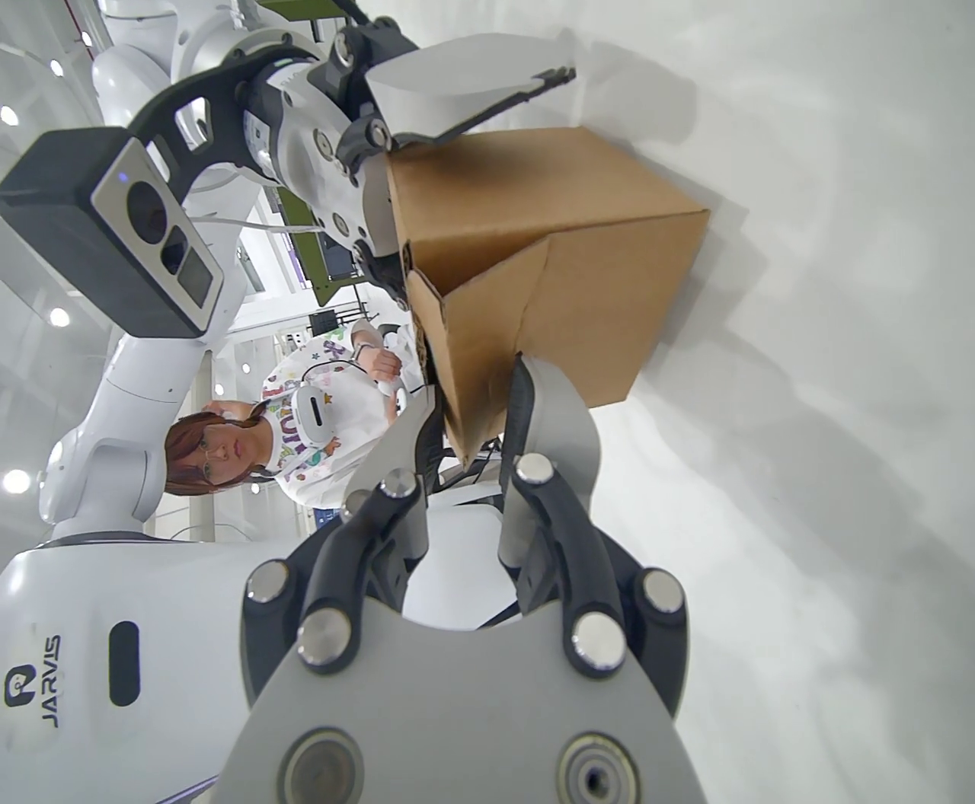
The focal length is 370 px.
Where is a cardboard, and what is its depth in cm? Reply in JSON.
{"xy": [543, 244], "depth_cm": 9.3}
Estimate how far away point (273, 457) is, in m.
0.89
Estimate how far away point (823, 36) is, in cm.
6.5
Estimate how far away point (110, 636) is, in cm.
28.2
